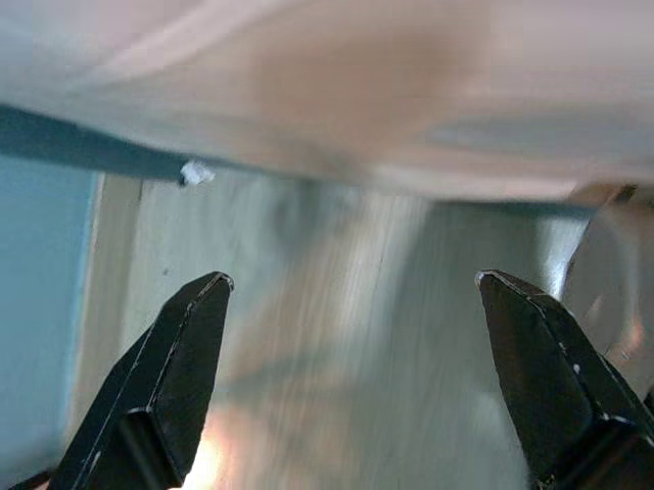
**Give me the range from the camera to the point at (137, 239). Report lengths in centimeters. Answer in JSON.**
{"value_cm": 56.2}

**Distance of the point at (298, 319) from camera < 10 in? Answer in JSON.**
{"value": false}

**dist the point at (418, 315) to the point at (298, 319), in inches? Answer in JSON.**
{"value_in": 5.4}

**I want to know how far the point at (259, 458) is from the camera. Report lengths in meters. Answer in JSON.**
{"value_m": 0.508}

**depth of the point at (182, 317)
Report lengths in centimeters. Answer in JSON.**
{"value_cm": 8.2}

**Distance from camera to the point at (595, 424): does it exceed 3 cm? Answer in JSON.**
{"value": true}

